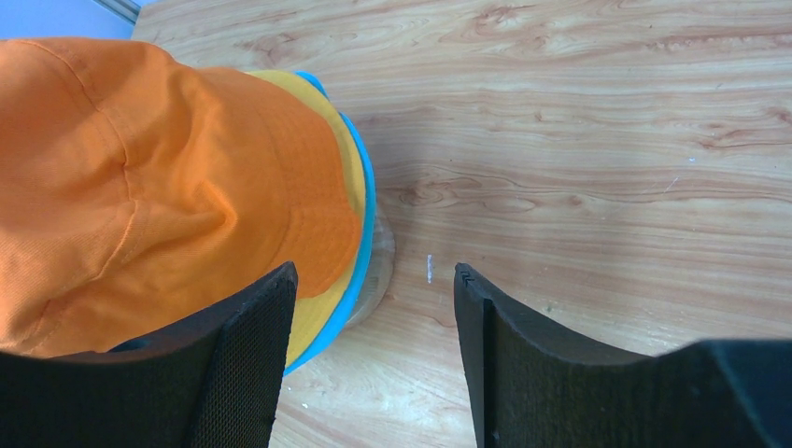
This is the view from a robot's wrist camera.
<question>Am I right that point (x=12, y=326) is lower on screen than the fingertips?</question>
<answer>yes</answer>
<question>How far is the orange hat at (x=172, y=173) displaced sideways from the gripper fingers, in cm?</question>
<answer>left by 10.4 centimetres</answer>
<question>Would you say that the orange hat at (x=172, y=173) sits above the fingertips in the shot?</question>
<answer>yes</answer>
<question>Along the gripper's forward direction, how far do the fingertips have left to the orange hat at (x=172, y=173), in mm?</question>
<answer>about 66 millimetres</answer>
